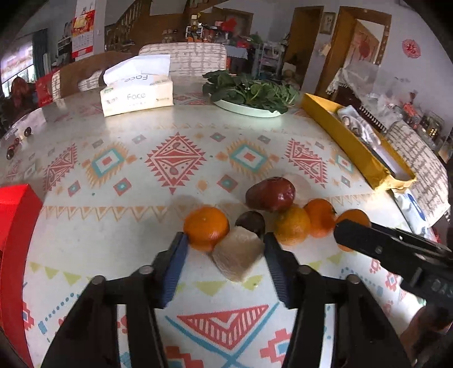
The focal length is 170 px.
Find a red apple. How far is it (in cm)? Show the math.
Location: (270, 194)
Opposite edges: (269, 211), (271, 177)
Span in pixels = sqrt((271 - 269)^2 + (211 - 177)^2) = 34 px
Actual span ≈ 2.8 cm
Distance = focal length * actual span / span in pixels = 170 * 2.8 / 34 = 14.0 cm
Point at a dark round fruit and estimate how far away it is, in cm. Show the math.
Location: (250, 222)
Opposite edges: (240, 215), (265, 229)
Span in pixels = sqrt((265 - 240)^2 + (229 - 215)^2) = 29 px
Actual span ≈ 2.2 cm
Distance = focal length * actual span / span in pixels = 170 * 2.2 / 29 = 12.9 cm
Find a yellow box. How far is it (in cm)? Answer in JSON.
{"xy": [357, 144], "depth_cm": 24.2}
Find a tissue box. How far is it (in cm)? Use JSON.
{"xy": [137, 94], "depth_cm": 24.5}
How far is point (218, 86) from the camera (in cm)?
30.4
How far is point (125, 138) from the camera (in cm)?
21.5
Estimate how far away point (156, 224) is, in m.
0.140
